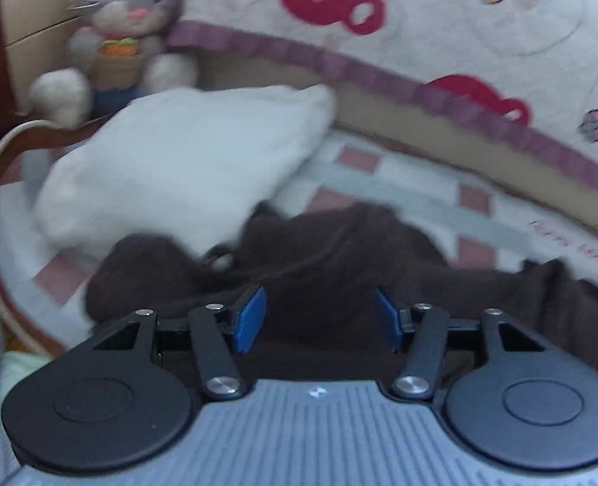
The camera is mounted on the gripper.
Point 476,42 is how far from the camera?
36.8 centimeters
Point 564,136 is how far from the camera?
39.1 centimeters
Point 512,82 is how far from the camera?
38.2 centimeters
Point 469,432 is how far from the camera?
4.7 centimeters
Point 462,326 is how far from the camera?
9.0 centimeters
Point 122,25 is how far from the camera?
39.9 centimeters
